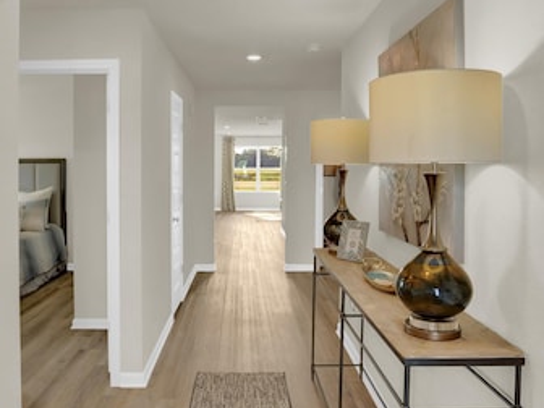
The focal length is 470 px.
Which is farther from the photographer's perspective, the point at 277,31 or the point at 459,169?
the point at 277,31

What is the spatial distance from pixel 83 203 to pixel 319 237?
339 centimetres

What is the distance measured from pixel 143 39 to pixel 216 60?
1.60 meters

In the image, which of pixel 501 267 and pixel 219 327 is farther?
pixel 219 327

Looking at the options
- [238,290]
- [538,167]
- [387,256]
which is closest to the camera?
[538,167]

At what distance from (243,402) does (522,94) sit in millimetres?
2347

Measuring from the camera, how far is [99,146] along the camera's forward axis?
4.12 metres

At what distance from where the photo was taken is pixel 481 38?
1694 millimetres

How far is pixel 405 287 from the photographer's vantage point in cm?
156

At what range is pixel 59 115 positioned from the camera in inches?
242

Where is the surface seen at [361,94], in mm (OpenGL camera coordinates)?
(642, 788, -3369)

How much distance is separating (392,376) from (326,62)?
3081mm

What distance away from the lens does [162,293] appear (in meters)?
3.87

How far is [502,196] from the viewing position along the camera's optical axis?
5.24 feet

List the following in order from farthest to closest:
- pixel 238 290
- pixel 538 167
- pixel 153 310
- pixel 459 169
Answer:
pixel 238 290 > pixel 153 310 > pixel 459 169 > pixel 538 167

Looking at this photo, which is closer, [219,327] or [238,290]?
[219,327]

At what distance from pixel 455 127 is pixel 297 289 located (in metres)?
4.42

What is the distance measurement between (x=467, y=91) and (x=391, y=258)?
1508mm

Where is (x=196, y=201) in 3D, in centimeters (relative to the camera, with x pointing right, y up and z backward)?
(-99, 4, -617)

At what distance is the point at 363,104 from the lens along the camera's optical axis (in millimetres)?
3295

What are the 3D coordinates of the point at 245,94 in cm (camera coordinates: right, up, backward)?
(-36, 149, -633)

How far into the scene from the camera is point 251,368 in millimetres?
3462

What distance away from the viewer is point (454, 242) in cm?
191
